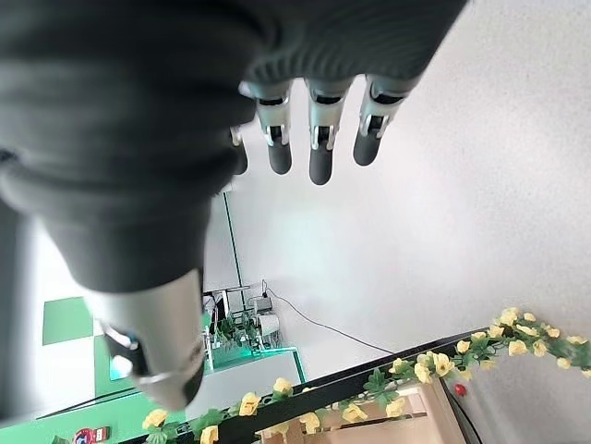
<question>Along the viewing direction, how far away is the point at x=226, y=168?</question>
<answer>approximately 2.7 inches</answer>
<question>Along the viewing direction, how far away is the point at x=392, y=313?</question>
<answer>approximately 49.2 inches</answer>
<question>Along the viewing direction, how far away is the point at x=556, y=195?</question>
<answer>approximately 26.4 inches</answer>
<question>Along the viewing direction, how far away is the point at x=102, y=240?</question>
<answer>approximately 2.4 inches</answer>
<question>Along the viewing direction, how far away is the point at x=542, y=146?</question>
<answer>approximately 26.9 inches</answer>
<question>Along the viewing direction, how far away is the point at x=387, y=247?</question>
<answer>approximately 48.1 inches</answer>
